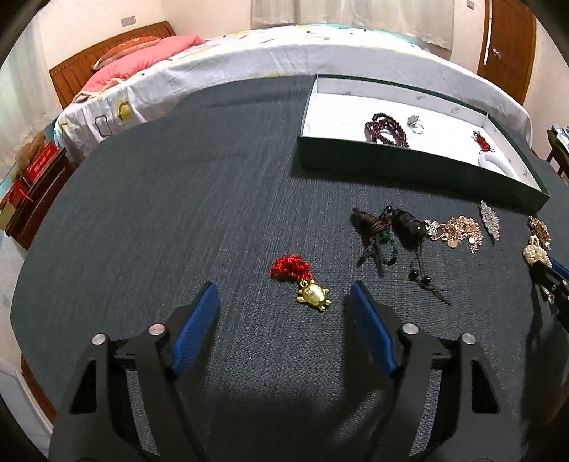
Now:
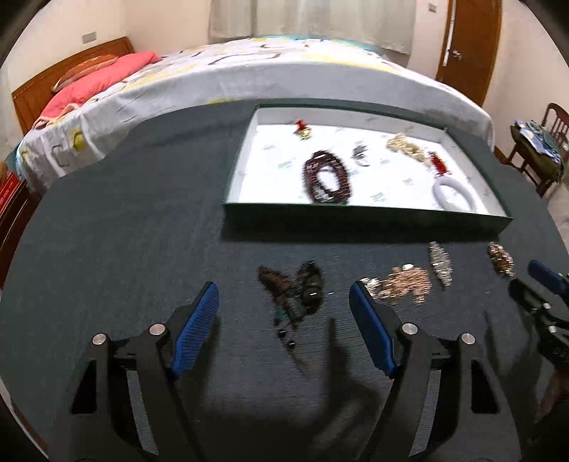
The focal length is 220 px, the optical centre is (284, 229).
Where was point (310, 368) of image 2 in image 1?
[381, 299]
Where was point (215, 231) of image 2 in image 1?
[284, 168]
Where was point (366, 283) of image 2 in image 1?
[429, 224]
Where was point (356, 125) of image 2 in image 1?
[407, 102]
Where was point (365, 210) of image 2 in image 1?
[426, 157]
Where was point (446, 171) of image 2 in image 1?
[490, 148]
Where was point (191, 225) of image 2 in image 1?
[260, 165]
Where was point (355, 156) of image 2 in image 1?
[409, 125]
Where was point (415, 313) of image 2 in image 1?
[471, 259]
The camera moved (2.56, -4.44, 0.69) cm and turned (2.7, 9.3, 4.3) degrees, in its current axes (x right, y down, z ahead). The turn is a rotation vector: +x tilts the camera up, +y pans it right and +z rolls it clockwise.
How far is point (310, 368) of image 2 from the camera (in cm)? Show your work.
In image 1: (381, 299)
Lens distortion: too large to triangulate
Estimated depth ≈ 11.9 cm
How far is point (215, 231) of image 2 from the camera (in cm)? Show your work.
In image 1: (284, 168)
Lens distortion: small
With the camera's turn undone = (284, 168) rotated by (-2.7, -9.3, -4.3) degrees = (244, 180)
Disparity in y = 180 − 231 = -51 px
Pixels from centre = 180 − 229 = -49 px
Depth = (focal length × move down − pixels from centre × move ahead) / disparity = (220 × (-4.44) − (-49) × 0.69) / (-51) = (-976.8 − (-33.81)) / (-51) = -942.99 / (-51) = 18.5 cm
